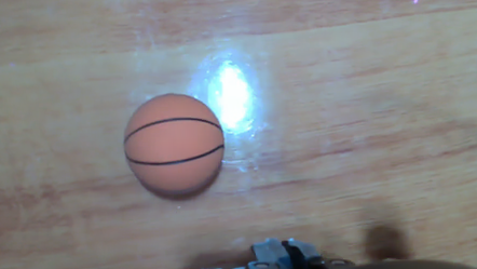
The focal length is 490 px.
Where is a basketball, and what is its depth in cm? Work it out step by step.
Location: (173, 135)
Opposite edges: (124, 144), (223, 144)
Apparent span = 223 − 124 = 99 px
Physical span ≈ 5.7 cm
Distance from the camera = focal length × physical span / apparent span = 490 × 5.7 / 99 = 28.2 cm
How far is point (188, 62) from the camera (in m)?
0.328
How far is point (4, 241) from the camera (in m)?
0.325
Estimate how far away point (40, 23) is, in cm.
33.2
